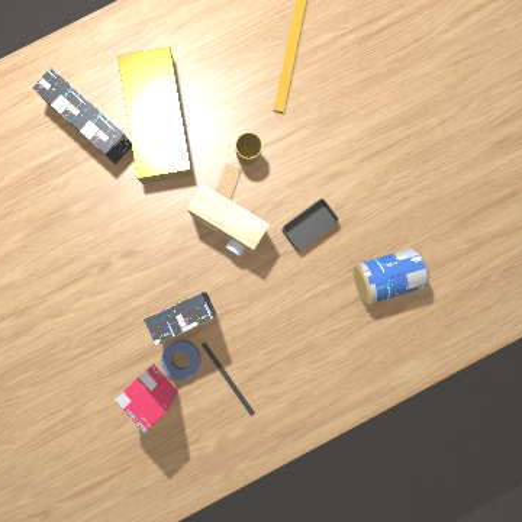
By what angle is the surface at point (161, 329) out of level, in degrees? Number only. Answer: 0
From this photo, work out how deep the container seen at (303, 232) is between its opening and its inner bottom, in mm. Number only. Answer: 21
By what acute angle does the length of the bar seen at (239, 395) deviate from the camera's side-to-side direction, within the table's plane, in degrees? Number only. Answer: 54
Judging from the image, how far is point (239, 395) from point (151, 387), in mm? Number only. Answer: 183
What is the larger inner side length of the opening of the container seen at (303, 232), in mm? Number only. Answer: 90
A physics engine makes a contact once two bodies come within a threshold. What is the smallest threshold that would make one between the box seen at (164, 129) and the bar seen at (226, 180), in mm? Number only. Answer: 50
